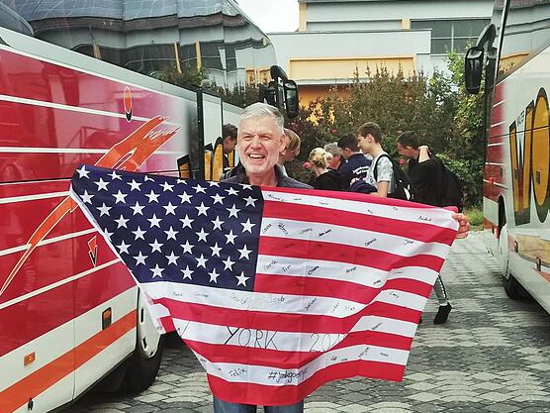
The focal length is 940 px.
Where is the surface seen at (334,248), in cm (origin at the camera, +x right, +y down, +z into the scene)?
(26, 18, 401)

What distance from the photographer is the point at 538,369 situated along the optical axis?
26.7 feet

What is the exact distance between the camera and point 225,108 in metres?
9.93

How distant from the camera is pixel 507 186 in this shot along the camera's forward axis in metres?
11.1

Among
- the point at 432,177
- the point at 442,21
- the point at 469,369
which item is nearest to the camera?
the point at 469,369

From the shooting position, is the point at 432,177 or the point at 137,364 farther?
the point at 432,177

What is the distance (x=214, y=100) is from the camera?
922cm

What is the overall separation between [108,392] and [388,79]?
1027 inches

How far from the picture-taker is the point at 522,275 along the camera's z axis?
10.3 metres

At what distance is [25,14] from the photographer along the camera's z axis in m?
4.80

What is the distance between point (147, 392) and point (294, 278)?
381cm

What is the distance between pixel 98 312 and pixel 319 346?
2.20m

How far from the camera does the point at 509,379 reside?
304 inches

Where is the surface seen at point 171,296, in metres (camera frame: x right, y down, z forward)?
(-0.44, 0.38, 3.95)

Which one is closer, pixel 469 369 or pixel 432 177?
pixel 469 369

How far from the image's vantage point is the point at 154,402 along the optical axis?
23.3 feet

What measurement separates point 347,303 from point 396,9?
50.8 meters

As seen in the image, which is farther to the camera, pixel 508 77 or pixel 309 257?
pixel 508 77

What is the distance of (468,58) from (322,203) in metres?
11.3

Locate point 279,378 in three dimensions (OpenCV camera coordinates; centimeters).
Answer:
(2, 72, 395)

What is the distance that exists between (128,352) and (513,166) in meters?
5.58

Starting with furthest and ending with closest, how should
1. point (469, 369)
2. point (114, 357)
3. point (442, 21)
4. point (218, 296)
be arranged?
point (442, 21) > point (469, 369) > point (114, 357) > point (218, 296)

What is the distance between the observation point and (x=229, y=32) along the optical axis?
10.4m
